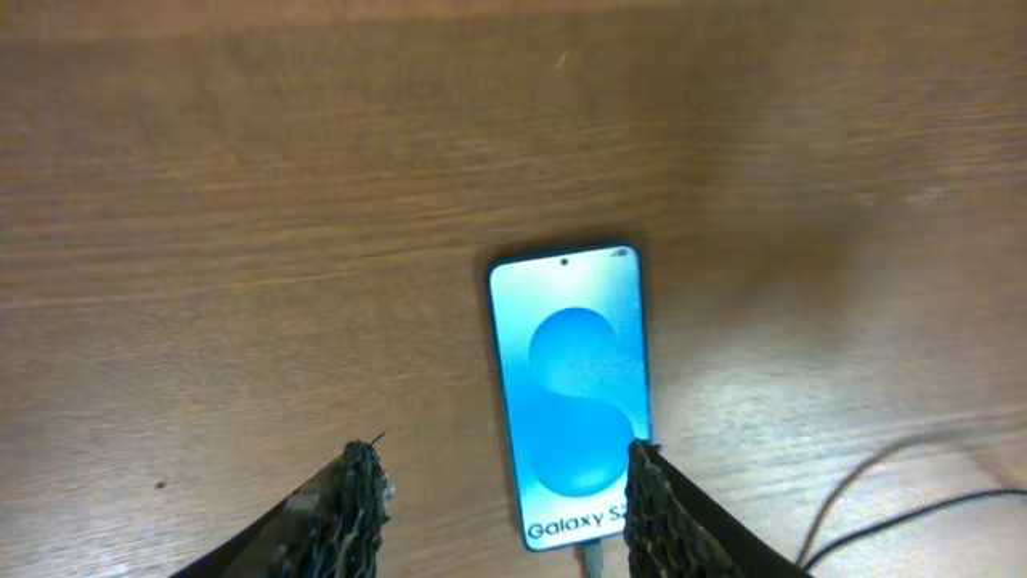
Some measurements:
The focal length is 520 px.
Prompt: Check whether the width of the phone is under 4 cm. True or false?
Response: False.

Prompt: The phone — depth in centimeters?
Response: Approximately 24.8 cm.

